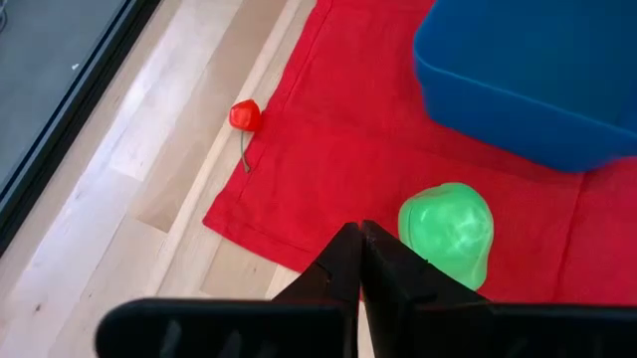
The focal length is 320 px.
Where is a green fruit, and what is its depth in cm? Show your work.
Pixel: (450, 231)
Edges: (411, 197), (489, 252)
Apparent size = √((489 − 411)² + (252 − 197)²) = 95 px
Actual size ≈ 4.8 cm
Depth = focal length × actual size ÷ apparent size = 320 × 4.8 ÷ 95 = 16.2 cm
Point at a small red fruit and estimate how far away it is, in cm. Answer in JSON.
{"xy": [244, 115], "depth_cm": 24.0}
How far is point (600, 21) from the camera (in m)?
0.22
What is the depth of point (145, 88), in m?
0.30
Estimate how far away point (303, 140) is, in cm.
24.1
